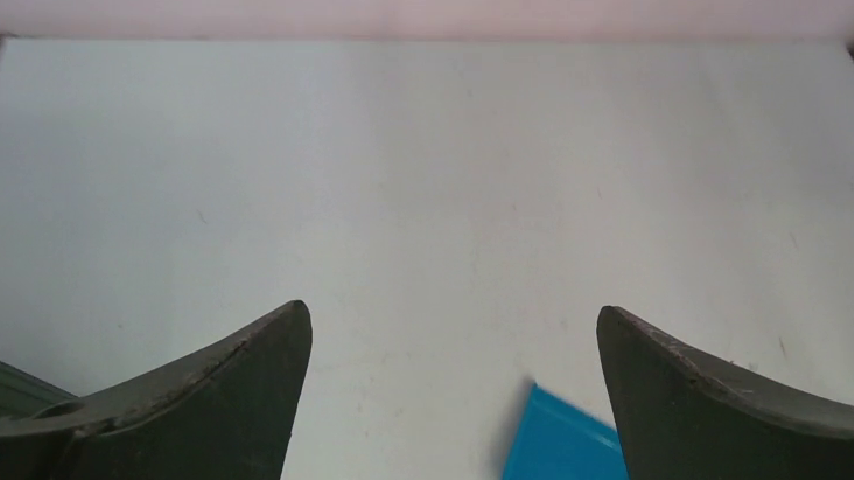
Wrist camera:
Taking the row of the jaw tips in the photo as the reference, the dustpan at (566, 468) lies below it.
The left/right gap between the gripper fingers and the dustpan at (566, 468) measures 0.10 m to the right.
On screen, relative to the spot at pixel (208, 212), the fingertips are lower.
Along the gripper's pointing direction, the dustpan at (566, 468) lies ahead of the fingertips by 0.06 m.
